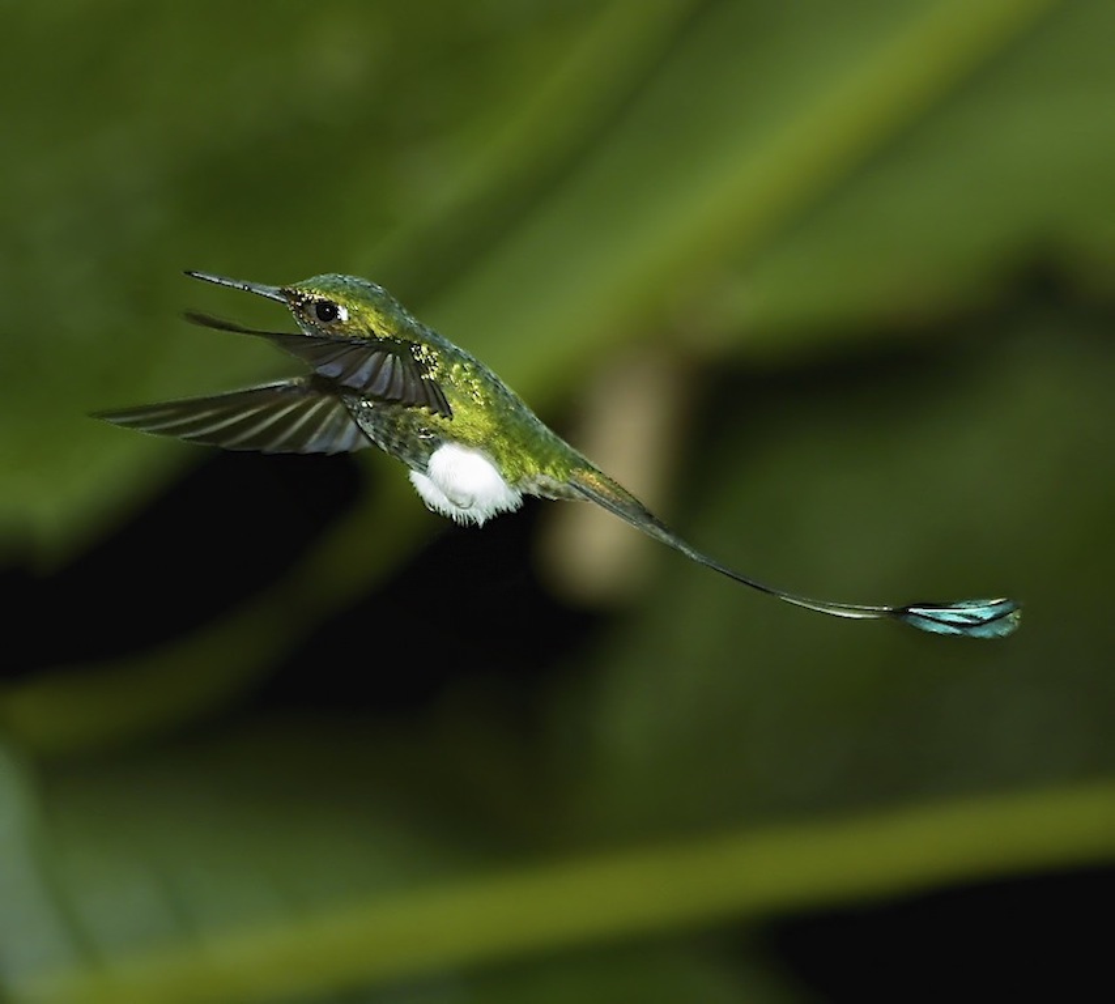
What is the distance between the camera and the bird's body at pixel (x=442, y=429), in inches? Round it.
13 in
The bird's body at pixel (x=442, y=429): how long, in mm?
110 mm
